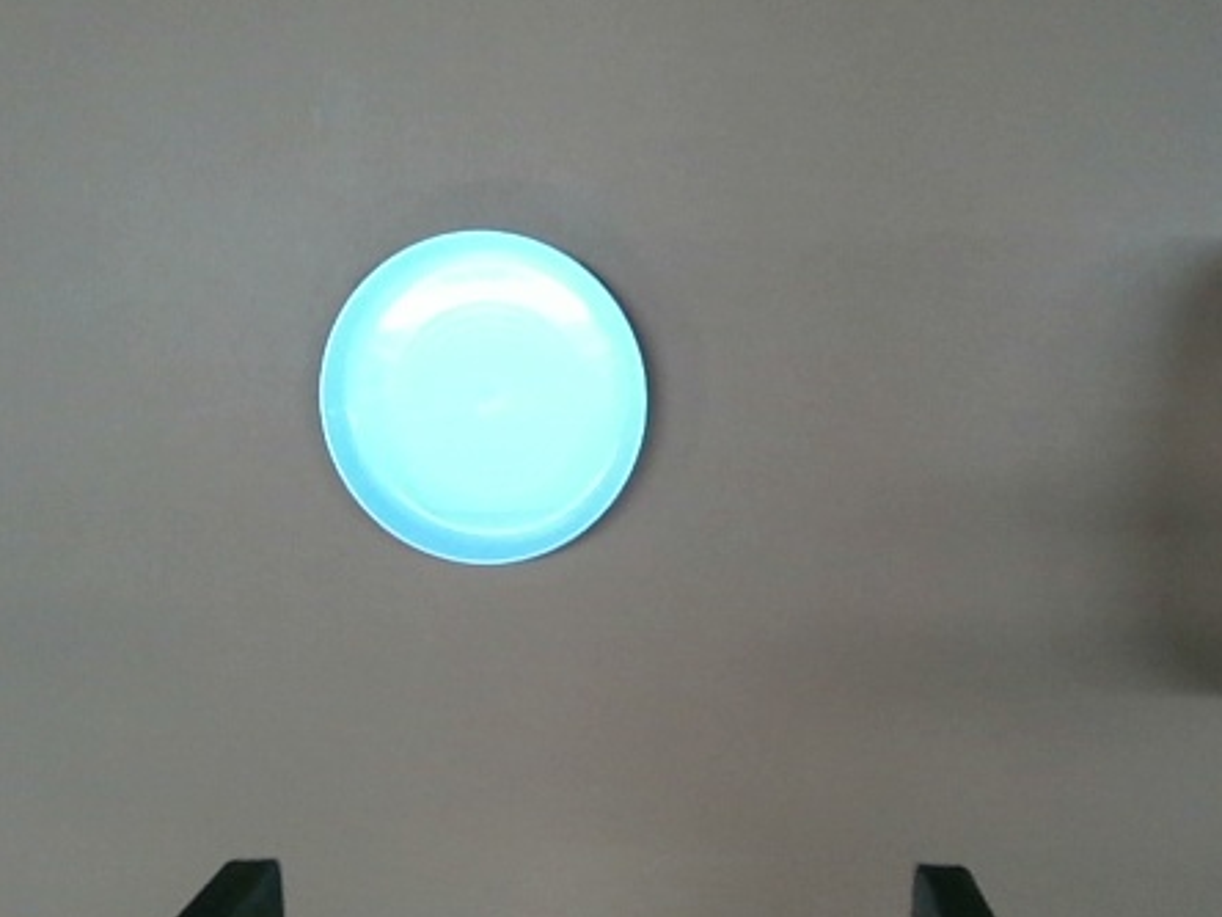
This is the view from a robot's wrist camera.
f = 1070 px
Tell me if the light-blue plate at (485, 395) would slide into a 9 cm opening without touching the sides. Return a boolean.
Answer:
false
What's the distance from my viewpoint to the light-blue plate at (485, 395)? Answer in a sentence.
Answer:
The light-blue plate at (485, 395) appears at a camera distance of 605 mm.
